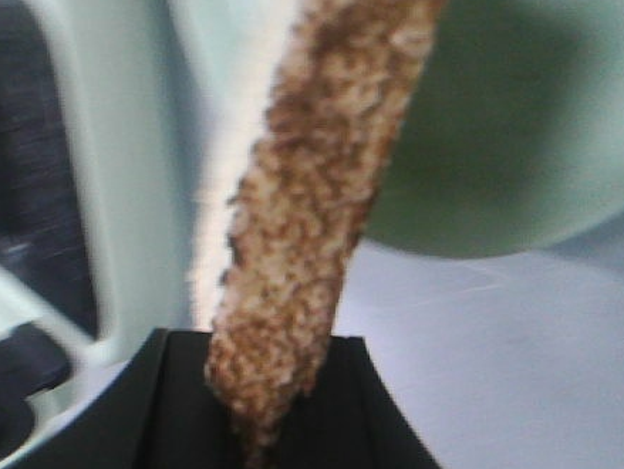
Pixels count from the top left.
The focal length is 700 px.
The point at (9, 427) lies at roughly 10.8 inches from the camera.
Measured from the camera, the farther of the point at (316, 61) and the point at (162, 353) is the point at (162, 353).
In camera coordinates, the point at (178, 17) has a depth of 10.8 inches.
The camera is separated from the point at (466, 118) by 7.1 inches.
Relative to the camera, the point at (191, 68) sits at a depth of 10.8 inches.
